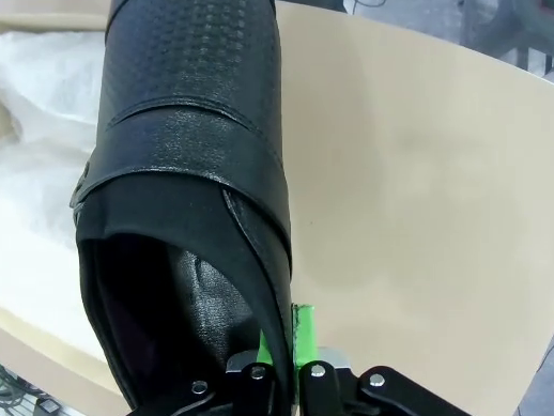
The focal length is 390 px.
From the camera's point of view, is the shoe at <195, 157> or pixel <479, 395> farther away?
pixel <479, 395>
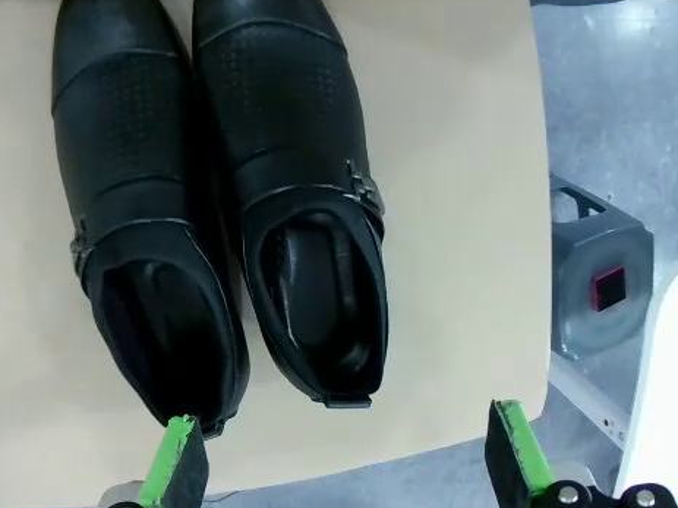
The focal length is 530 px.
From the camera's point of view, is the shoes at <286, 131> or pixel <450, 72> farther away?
pixel <450, 72>
